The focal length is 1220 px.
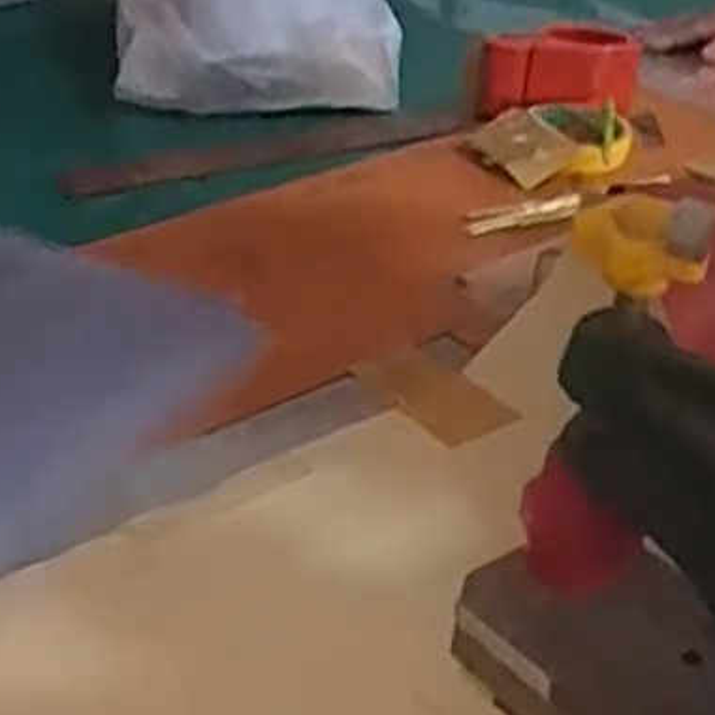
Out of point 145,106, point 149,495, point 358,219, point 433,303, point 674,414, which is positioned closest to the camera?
point 674,414

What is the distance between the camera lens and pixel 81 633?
0.499 m

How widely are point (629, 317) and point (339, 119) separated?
726mm

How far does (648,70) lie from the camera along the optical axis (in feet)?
3.905

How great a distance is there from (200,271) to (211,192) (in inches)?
3.54

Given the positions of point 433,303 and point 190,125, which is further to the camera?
point 190,125

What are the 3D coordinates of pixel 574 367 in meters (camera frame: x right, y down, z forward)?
(0.066, 0.003, 0.373)

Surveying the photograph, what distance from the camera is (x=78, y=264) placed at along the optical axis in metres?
0.833

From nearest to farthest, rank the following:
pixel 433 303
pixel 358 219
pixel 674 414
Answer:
pixel 674 414
pixel 433 303
pixel 358 219

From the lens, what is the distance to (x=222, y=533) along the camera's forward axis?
56.6 cm

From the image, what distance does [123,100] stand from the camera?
1.066 meters

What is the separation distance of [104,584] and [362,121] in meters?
0.614

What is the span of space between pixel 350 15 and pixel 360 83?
0.460ft

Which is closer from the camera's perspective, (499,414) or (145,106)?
(499,414)

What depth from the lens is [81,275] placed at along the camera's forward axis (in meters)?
0.830

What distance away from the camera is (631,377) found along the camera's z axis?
36.7cm

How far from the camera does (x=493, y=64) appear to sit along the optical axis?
1.026m

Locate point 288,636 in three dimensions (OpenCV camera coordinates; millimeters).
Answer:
(-29, 118, 510)

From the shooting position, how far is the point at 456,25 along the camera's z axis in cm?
133.4

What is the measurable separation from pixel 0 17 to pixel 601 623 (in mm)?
954

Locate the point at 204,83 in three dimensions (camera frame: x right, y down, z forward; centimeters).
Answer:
(-13.1, -23.2, 105.1)

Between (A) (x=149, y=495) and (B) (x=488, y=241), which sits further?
(B) (x=488, y=241)

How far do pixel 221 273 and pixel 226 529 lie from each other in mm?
359
